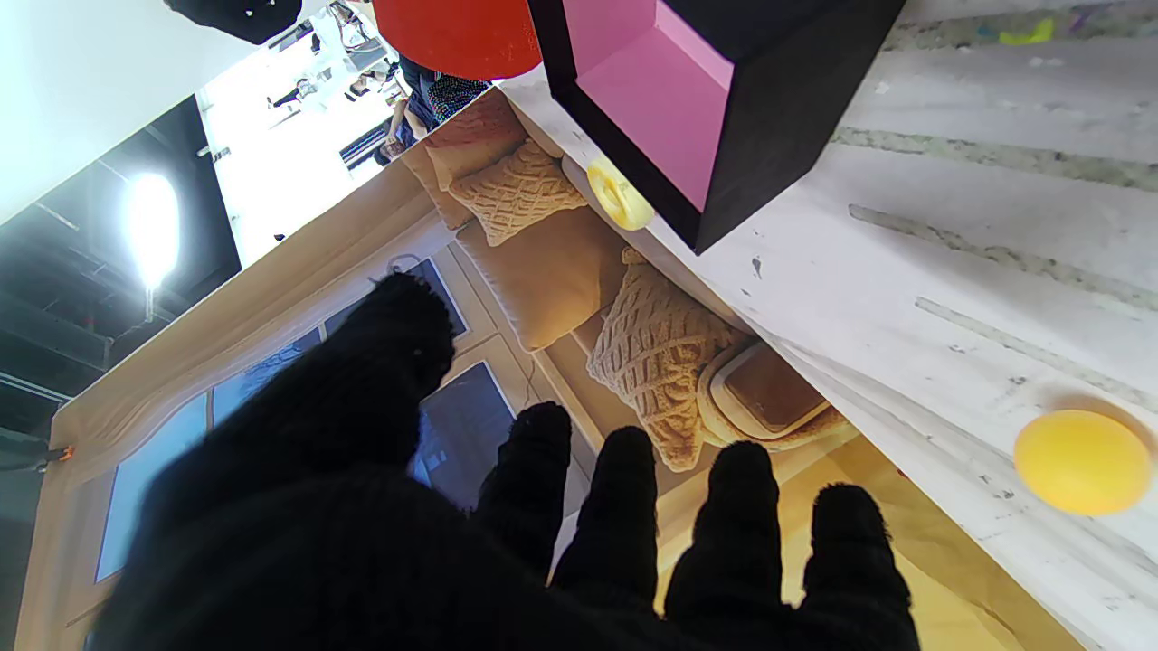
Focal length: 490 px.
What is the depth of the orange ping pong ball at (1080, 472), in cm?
19.3
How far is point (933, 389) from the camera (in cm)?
28.4
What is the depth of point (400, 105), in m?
3.896
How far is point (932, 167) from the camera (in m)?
0.188
